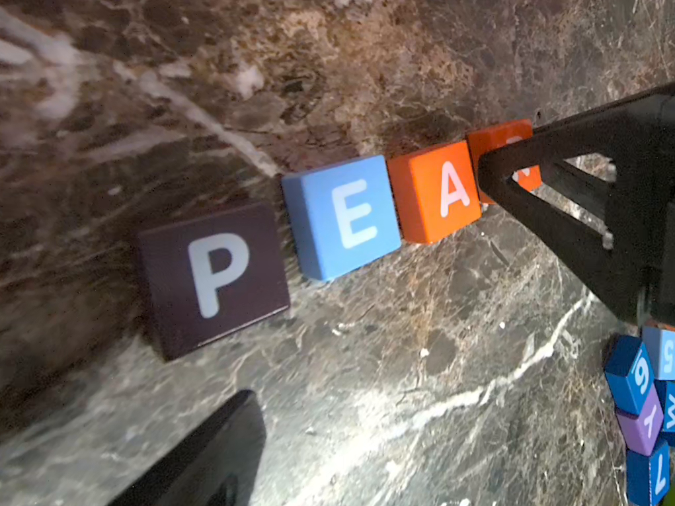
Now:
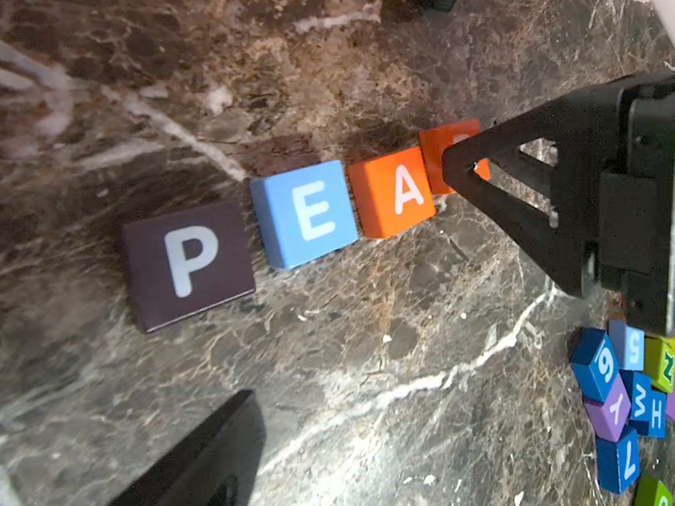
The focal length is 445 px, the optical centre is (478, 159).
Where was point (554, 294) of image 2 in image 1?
[591, 300]
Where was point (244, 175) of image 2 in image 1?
[276, 170]
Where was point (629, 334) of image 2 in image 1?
[664, 342]
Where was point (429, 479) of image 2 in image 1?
[464, 503]
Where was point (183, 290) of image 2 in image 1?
[209, 309]
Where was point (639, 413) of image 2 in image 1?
[671, 425]
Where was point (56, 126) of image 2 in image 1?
[59, 109]
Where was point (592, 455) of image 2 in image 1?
[622, 468]
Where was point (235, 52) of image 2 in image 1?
[268, 26]
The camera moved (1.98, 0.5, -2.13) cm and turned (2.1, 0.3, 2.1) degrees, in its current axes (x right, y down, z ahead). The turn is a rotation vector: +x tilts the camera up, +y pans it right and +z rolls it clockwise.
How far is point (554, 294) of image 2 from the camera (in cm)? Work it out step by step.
Same point in image 1: (591, 300)
Lens distortion: small, but non-square pixels can throw off triangulation
Depth by eye ≈ 28.0 cm
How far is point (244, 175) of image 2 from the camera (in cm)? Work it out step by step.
Same point in image 1: (276, 170)
Lens distortion: small
With the camera's turn undone = (276, 170) rotated by (-2.1, -0.3, -2.1) degrees = (274, 194)
Parallax in x = 274 - 244 = 30 px
Pixels from centre = 274 - 478 = -204 px
Depth = (focal length · move right - pixels from centre · move ahead) / parallax = (445 · 1.98 - (-204) · (-2.13)) / 30 = (881.1 - 434.52) / 30 = 446.58 / 30 = 14.9 cm
